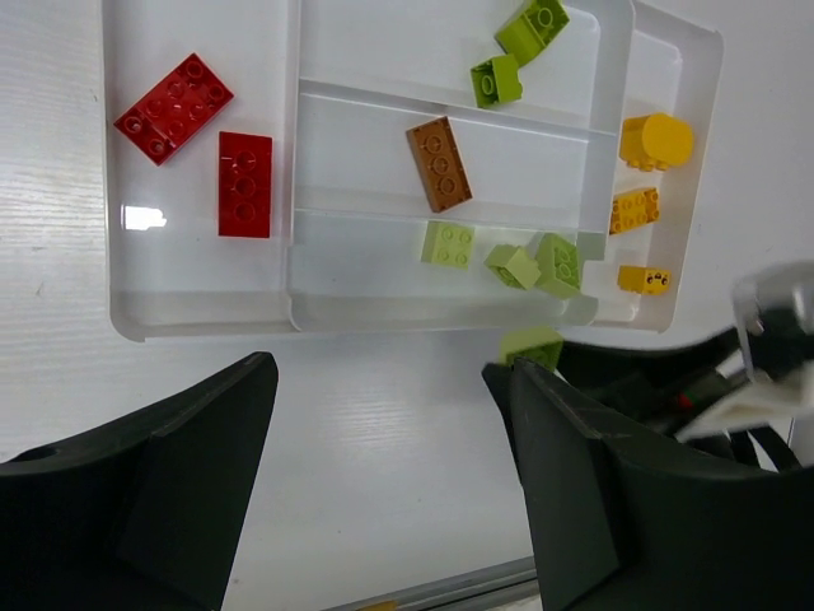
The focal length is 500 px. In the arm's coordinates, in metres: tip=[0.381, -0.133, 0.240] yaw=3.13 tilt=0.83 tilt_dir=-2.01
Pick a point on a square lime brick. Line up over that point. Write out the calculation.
Square lime brick: at (448, 241)
Going straight down, the gripper lands at: (267, 291)
Offset right in the image ≈ 0.134 m
Offset up in the image ≈ 0.035 m
Image right, in the arm's axes = (cos(yaw), sin(yaw)) = (cos(3.13), sin(3.13)) = (-1.000, 0.012)
Image up, in the arm's axes = (-sin(yaw), cos(yaw)) = (-0.012, -1.000)
Move = offset right × image right + offset up × image up = 0.134 × (-1.000, 0.012) + 0.035 × (-0.012, -1.000) = (-0.134, -0.033) m
New position = tip + move = (0.381, -0.133) + (-0.134, -0.033) = (0.247, -0.166) m
Distance to move = √((-0.134)² + (-0.033)²) = 0.138 m
Lined up to begin with (within 0.02 m)? 0.138 ≥ 0.02, so no
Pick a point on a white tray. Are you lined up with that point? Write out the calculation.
White tray: at (377, 69)
Going straight down, the gripper lands at: (267, 291)
Offset right in the image ≈ 0.078 m
Offset up in the image ≈ 0.155 m
Image right, in the arm's axes = (cos(yaw), sin(yaw)) = (cos(3.13), sin(3.13)) = (-1.000, 0.012)
Image up, in the arm's axes = (-sin(yaw), cos(yaw)) = (-0.012, -1.000)
Move = offset right × image right + offset up × image up = 0.078 × (-1.000, 0.012) + 0.155 × (-0.012, -1.000) = (-0.080, -0.154) m
New position = tip + move = (0.381, -0.133) + (-0.080, -0.154) = (0.301, -0.287) m
Distance to move = √((-0.080)² + (-0.154)²) = 0.174 m
Lined up (within 0.02 m)? 0.174 ≥ 0.02, so no
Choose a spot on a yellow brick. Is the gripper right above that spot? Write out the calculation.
Yellow brick: at (649, 280)
Going straight down, the gripper lands at: (267, 291)
Offset right in the image ≈ 0.333 m
Offset up in the image ≈ 0.000 m
Image right, in the arm's axes = (cos(yaw), sin(yaw)) = (cos(3.13), sin(3.13)) = (-1.000, 0.012)
Image up, in the arm's axes = (-sin(yaw), cos(yaw)) = (-0.012, -1.000)
Move = offset right × image right + offset up × image up = 0.333 × (-1.000, 0.012) + 0.000 × (-0.012, -1.000) = (-0.333, 0.004) m
New position = tip + move = (0.381, -0.133) + (-0.333, 0.004) = (0.048, -0.129) m
Distance to move = √((-0.333)² + 0.004²) = 0.333 m
Lined up (within 0.02 m)? 0.333 ≥ 0.02, so no
